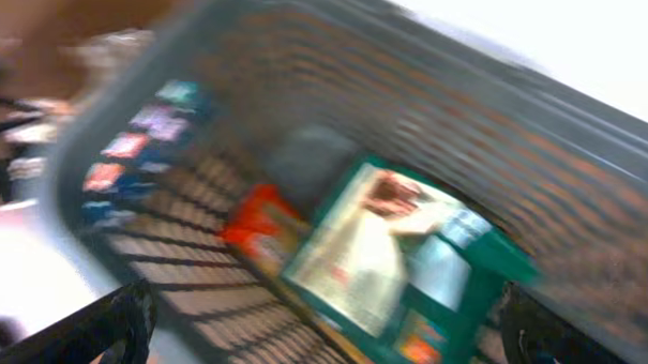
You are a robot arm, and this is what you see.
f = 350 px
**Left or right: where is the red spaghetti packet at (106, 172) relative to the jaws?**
left

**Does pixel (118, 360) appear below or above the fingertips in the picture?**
below

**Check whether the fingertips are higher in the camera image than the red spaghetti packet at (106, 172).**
no

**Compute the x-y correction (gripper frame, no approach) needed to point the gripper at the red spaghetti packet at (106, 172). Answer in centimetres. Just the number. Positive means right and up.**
(-19.9, -5.9)

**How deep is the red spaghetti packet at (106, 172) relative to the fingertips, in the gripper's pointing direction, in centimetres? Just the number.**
20.6

